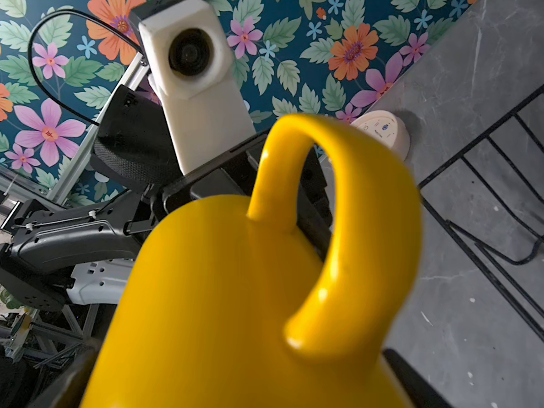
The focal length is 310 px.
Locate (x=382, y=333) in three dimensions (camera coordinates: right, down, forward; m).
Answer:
(0.017, 0.019, 0.051)

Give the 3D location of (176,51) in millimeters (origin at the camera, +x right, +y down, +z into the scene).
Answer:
(-46, -69, 140)

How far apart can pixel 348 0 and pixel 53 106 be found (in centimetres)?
59.6

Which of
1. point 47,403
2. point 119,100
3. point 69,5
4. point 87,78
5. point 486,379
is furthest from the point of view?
point 87,78

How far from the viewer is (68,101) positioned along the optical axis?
56.0cm

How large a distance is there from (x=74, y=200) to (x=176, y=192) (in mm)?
666

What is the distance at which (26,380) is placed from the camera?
1881mm

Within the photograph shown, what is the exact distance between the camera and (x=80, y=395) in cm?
8.5

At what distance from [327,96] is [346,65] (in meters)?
0.066

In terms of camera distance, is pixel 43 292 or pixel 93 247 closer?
pixel 93 247

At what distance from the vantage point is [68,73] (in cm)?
53.3

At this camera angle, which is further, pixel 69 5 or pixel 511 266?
pixel 69 5

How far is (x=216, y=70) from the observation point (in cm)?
15.2

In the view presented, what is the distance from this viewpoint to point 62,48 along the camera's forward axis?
50.9 centimetres

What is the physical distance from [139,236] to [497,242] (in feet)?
1.248

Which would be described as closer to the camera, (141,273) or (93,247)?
(141,273)

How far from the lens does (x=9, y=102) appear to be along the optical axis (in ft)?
1.761

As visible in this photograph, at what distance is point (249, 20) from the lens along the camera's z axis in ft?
1.822

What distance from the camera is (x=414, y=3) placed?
605mm

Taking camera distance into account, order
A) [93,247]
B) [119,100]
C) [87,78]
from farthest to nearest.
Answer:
[87,78], [93,247], [119,100]

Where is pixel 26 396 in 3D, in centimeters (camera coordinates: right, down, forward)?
(-5.6, 4.1, 6.7)

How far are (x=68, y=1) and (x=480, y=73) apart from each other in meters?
0.666

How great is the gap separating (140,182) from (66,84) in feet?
1.524
